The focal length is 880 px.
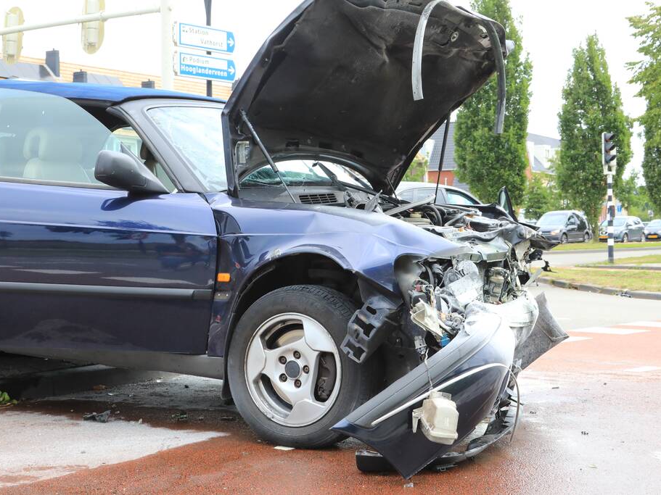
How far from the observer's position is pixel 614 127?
4446 cm

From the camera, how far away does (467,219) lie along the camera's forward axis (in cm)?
564

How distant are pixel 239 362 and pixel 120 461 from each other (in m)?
0.73

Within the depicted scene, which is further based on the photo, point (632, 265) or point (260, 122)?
point (632, 265)

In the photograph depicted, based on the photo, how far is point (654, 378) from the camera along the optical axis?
6.88 m

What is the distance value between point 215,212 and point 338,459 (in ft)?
4.59

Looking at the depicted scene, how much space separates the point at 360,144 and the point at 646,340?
5.26 meters

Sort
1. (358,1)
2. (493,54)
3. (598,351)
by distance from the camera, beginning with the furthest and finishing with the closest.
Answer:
(598,351) > (493,54) > (358,1)

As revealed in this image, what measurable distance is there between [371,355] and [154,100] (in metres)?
2.10

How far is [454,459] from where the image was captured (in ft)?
13.2

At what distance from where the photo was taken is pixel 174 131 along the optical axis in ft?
16.2

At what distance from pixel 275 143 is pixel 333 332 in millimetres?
1434

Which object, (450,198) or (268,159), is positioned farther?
(450,198)

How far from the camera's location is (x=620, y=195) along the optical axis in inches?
2459

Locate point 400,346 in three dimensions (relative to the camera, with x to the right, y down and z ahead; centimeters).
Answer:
(33, 46, 410)

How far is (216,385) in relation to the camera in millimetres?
6301

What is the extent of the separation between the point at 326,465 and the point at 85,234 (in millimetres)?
1712

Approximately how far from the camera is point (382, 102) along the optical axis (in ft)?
18.0

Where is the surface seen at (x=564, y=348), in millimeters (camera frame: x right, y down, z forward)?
(2364, 1021, 8889)

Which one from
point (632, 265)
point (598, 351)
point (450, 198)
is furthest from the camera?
point (632, 265)

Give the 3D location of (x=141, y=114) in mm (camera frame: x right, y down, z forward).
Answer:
(-1066, -747, 4946)

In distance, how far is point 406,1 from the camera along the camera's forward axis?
15.0 ft

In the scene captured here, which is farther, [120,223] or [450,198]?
[450,198]
